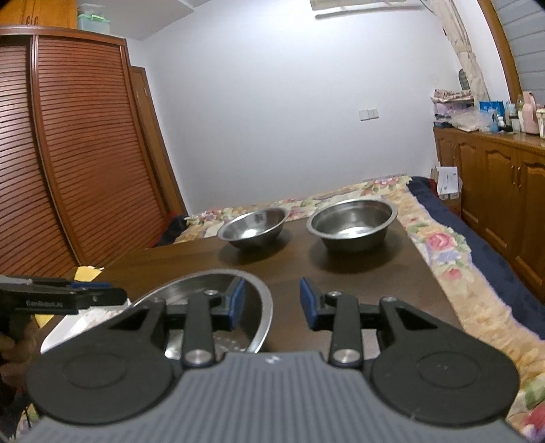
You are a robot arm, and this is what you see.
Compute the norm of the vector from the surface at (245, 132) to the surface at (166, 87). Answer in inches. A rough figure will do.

Looks like 38 in.

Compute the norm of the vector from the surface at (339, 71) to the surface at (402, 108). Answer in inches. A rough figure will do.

Looks like 24 in.

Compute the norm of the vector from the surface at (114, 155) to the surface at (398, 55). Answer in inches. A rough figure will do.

Looks like 87 in.

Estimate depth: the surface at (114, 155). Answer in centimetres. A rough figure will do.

Roughly 108 cm from the viewpoint.

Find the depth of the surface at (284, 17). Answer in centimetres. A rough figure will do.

Around 160 cm.

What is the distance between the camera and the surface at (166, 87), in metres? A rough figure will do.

Estimated at 2.00 m.

